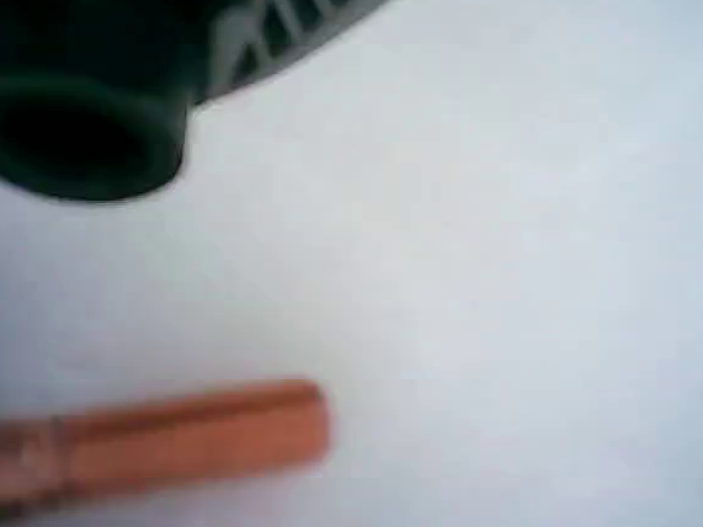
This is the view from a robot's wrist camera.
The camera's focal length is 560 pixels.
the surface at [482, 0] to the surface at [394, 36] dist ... 2.5 cm
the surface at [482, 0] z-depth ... 15.0 cm
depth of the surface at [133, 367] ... 19.5 cm
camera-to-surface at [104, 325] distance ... 18.9 cm
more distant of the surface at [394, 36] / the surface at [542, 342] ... the surface at [542, 342]
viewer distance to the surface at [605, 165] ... 16.7 cm
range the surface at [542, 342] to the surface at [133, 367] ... 14.0 cm
